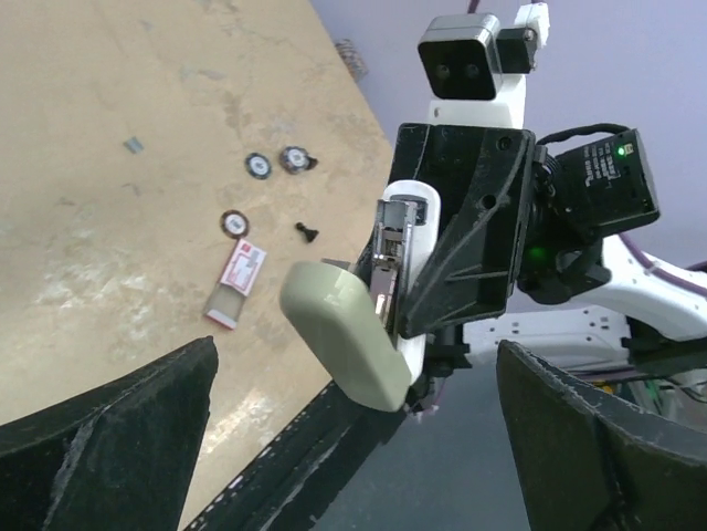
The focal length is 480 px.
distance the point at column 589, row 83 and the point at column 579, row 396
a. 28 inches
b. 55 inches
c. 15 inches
a. 28 inches

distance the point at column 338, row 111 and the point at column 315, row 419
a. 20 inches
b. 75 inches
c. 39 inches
a. 20 inches

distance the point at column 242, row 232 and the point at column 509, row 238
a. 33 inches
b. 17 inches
b. 17 inches

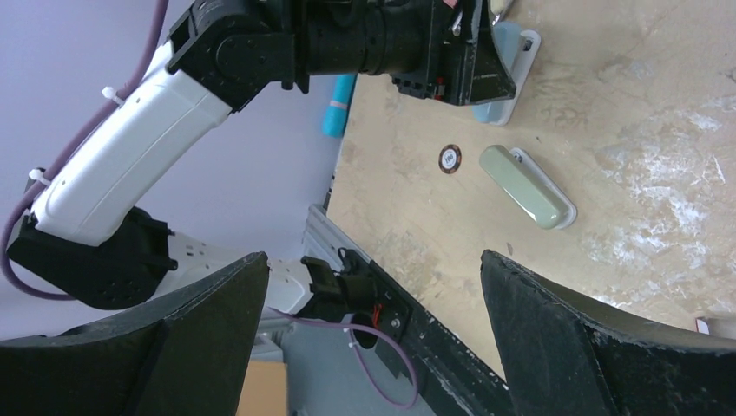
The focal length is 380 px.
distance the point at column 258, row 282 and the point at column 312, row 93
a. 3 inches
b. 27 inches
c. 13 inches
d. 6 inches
b. 27 inches

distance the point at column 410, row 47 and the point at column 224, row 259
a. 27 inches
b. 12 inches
b. 12 inches

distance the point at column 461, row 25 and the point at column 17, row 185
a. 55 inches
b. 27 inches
b. 27 inches

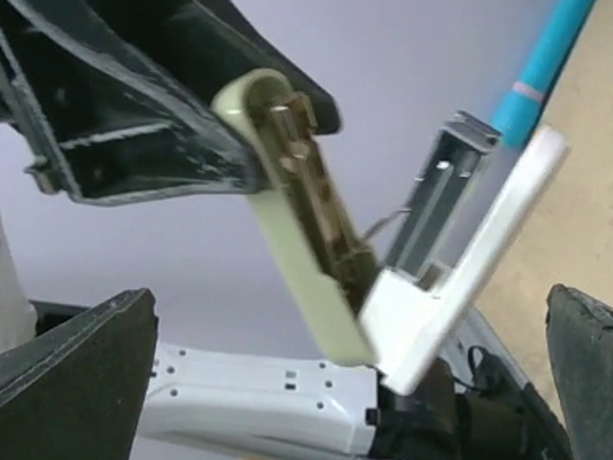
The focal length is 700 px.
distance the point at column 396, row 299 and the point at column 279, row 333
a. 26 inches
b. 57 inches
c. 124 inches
a. 26 inches

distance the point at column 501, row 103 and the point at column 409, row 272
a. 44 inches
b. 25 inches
b. 25 inches

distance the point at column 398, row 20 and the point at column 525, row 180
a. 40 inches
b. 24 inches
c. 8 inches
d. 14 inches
b. 24 inches

